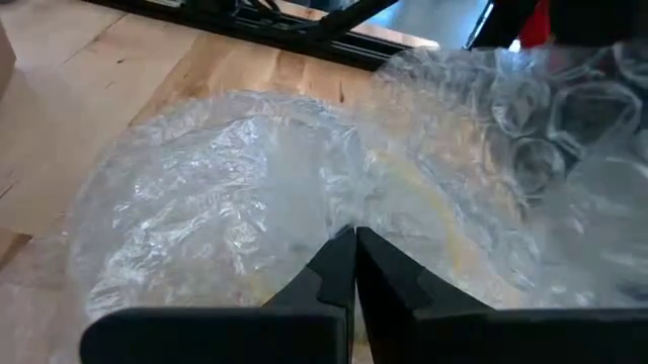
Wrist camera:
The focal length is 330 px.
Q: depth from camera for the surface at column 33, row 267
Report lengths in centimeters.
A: 17.4 centimeters
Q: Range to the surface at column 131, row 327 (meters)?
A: 0.034 meters
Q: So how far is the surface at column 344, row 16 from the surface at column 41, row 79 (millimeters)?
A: 298 millimeters
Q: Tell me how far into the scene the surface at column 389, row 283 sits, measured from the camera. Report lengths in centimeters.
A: 6.8 centimeters
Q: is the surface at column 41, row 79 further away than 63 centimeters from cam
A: no
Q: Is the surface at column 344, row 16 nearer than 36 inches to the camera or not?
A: yes
